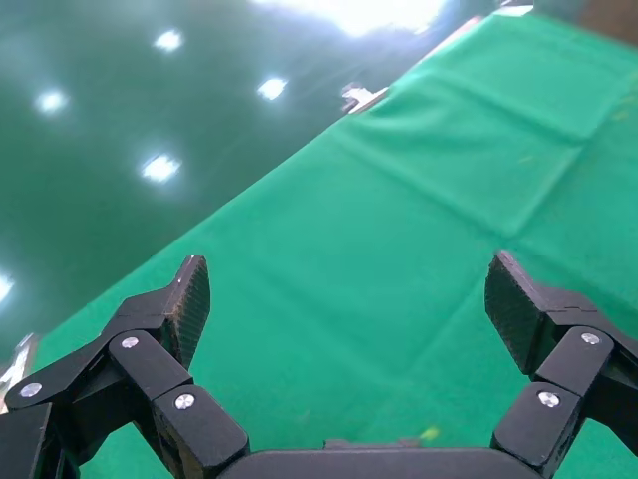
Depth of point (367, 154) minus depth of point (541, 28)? -230 millimetres
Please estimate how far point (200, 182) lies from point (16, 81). 359 millimetres
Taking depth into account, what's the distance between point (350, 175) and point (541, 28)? 584 millimetres
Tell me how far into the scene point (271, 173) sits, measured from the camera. 608 millimetres
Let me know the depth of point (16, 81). 670 millimetres
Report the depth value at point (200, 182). 592 millimetres
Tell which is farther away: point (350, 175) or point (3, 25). point (3, 25)
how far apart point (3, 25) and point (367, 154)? 674 millimetres
